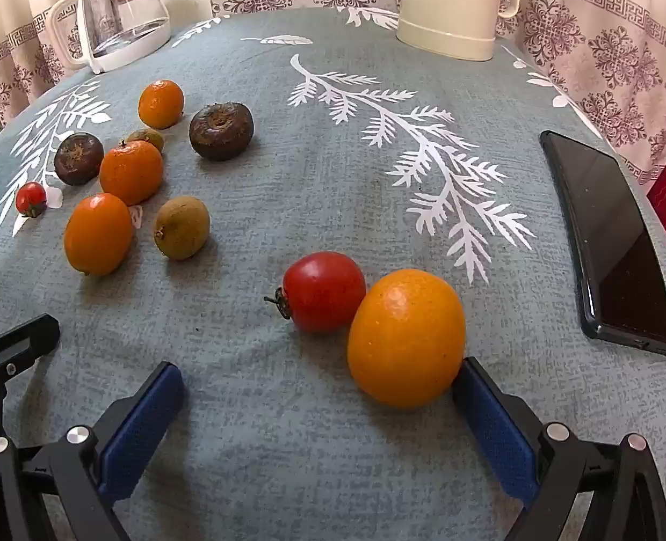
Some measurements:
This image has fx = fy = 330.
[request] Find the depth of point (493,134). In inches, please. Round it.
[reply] Roughly 8 in.
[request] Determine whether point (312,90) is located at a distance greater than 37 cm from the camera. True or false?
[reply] False
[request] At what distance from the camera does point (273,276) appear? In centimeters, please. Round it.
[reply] Depth: 13 cm.
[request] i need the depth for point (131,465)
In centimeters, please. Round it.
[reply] Point (131,465) sits about 6 cm away.
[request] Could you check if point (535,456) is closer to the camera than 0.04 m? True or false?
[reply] False
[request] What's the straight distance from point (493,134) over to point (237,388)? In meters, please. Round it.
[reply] Roughly 0.22 m in a straight line.
